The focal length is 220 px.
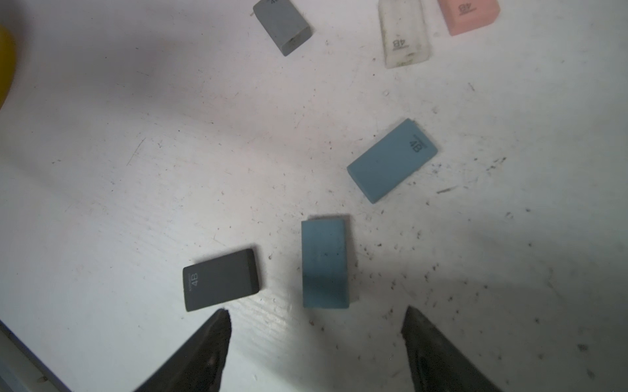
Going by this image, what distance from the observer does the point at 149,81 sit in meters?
0.187

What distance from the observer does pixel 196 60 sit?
180 mm

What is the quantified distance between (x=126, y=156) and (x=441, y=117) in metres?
0.231

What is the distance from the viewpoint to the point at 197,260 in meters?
0.148

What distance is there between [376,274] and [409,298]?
0.064 ft

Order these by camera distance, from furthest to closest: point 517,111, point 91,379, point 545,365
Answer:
1. point 91,379
2. point 517,111
3. point 545,365

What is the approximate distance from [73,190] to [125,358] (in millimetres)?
132

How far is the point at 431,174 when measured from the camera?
12.7 cm

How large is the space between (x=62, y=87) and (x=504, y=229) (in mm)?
366

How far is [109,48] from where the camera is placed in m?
0.204

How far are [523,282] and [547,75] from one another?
10.9 cm

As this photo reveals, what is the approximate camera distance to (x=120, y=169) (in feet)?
0.577

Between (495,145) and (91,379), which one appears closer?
(495,145)

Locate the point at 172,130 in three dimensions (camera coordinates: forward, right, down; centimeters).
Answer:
(17.2, -11.0, -4.8)

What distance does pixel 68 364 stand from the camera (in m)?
0.154

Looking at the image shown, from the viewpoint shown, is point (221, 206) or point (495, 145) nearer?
point (495, 145)

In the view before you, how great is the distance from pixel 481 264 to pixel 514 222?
0.088ft

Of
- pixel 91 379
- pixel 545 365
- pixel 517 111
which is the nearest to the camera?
pixel 545 365

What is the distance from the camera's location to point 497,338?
0.354 feet

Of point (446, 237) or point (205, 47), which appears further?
point (205, 47)

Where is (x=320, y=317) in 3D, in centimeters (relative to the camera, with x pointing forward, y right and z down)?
(12.6, 0.4, 6.4)

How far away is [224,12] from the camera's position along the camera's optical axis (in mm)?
183

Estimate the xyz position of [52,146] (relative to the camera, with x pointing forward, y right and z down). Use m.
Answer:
(0.196, -0.231, -0.041)
